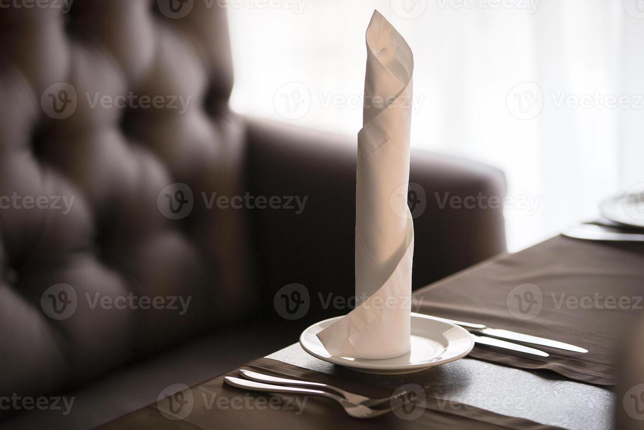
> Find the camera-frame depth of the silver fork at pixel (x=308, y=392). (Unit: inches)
34.7
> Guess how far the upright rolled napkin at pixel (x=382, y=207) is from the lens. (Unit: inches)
36.0
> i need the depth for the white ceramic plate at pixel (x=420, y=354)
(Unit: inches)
37.6
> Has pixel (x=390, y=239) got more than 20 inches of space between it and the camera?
Yes.
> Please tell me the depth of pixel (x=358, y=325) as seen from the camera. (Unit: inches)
36.1
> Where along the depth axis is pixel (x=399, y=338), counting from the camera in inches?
36.9
